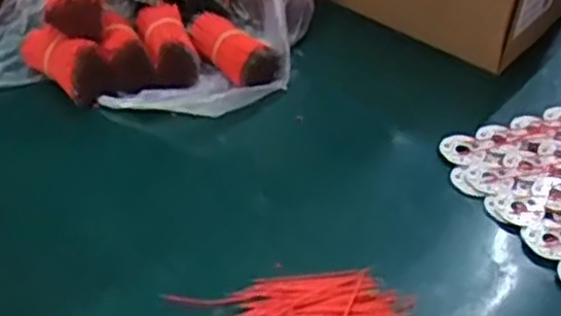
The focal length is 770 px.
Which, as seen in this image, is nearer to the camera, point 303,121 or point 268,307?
point 268,307

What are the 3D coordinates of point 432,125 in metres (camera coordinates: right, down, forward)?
(0.108, -0.023, 0.541)

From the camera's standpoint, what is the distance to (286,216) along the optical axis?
477 mm

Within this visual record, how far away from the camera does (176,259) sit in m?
0.43

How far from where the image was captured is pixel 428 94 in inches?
22.82

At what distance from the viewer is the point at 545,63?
614mm

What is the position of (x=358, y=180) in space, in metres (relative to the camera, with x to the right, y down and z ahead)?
(0.052, 0.015, 0.509)

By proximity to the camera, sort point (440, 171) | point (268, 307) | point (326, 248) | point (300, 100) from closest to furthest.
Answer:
point (268, 307) → point (326, 248) → point (440, 171) → point (300, 100)

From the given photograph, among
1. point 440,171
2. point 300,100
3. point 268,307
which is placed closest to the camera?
point 268,307

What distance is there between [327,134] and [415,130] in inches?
2.48

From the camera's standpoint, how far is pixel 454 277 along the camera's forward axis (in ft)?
1.44

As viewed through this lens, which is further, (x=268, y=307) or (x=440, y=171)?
(x=440, y=171)

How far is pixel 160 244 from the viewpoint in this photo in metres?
0.44

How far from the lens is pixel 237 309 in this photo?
406 mm

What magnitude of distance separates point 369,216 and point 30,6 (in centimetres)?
30.3

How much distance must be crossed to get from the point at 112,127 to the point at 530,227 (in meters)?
0.28

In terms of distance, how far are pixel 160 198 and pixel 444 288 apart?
178mm

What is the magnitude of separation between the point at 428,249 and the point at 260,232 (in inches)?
3.97

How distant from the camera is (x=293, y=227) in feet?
1.54

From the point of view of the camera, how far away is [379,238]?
1.509 ft

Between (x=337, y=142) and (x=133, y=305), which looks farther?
(x=337, y=142)

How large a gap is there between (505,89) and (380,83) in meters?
0.10

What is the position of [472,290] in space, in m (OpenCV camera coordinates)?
(0.108, 0.075, 0.429)
